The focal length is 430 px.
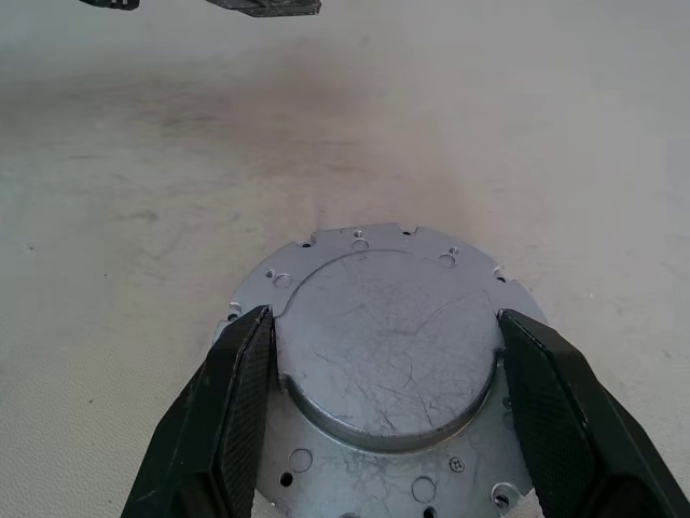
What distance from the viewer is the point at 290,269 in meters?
0.11

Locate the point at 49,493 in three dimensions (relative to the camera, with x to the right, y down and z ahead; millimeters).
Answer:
(-75, 60, 108)

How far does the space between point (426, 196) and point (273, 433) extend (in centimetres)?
12.7

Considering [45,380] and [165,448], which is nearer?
[165,448]

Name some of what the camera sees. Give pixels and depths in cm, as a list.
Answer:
- lid [384, 341]: 9.7 cm
- housing [380, 366]: 9.3 cm

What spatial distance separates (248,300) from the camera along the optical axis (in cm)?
10.9

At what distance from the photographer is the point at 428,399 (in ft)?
0.29

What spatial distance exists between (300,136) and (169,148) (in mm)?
64

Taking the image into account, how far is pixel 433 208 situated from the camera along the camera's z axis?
182 mm

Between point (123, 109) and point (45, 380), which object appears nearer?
point (45, 380)

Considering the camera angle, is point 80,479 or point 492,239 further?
point 492,239

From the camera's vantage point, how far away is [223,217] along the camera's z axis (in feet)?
0.58

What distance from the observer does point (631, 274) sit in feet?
0.53

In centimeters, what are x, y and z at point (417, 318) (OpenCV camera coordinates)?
(1.8, 1.4, 10.1)

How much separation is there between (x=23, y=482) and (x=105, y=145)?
15.3 cm

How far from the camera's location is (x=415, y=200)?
18.6 centimetres

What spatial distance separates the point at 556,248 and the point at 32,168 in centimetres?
23.1

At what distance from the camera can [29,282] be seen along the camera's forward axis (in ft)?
0.50
